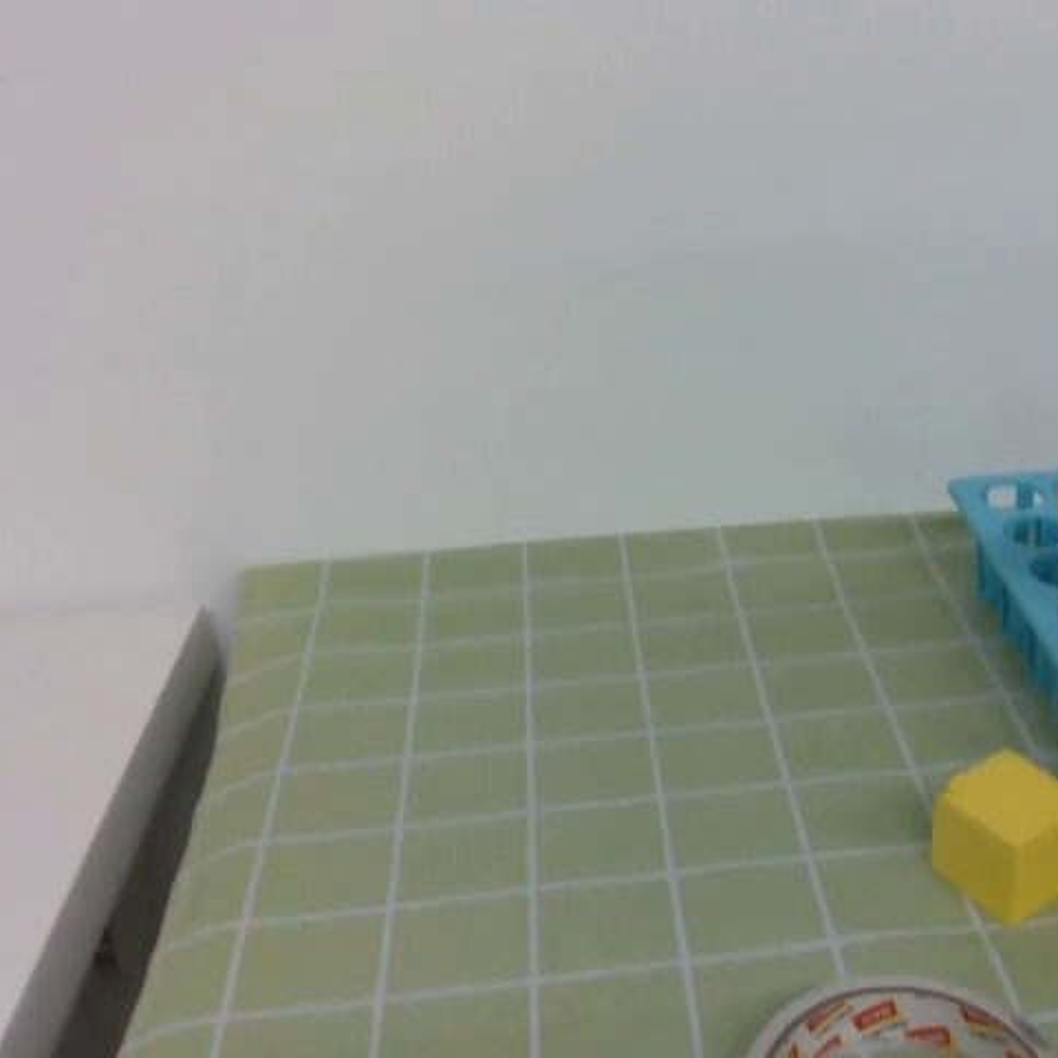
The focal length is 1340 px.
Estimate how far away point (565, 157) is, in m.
0.597
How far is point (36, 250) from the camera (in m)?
0.600
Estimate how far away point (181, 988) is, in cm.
44.4
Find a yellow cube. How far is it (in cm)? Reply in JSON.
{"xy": [1006, 834], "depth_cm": 43.5}
